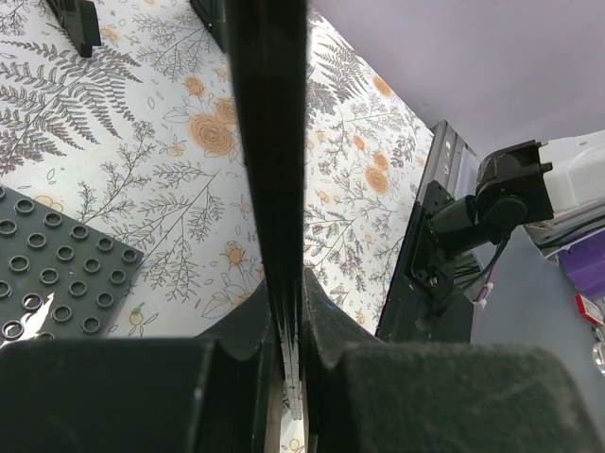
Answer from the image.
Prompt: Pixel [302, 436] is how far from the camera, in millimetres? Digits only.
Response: 263

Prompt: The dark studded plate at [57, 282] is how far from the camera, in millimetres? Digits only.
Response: 210

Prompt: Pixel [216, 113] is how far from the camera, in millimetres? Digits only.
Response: 355

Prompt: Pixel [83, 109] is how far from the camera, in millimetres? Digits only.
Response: 275

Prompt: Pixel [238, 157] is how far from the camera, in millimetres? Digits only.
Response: 347

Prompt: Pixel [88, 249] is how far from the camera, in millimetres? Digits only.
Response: 226

